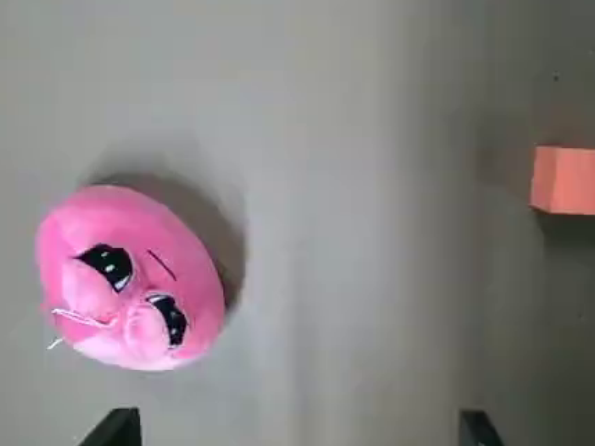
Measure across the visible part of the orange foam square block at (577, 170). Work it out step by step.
Physical size ≈ 6.2 cm
Endpoints: (574, 213), (579, 148)
Size in the image = √((579 − 574)² + (213 − 148)²) = 65 px
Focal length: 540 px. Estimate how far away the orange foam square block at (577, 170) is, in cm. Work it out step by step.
Depth = focal length × physical size ÷ size in the image = 540 × 6.2 ÷ 65 = 51.5 cm
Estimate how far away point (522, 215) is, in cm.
57.6
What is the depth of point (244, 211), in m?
0.570
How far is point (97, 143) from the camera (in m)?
0.553
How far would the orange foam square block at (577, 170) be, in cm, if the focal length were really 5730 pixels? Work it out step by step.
Depth = focal length × physical size ÷ size in the image = 5730 × 6.2 ÷ 65 = 546.6 cm
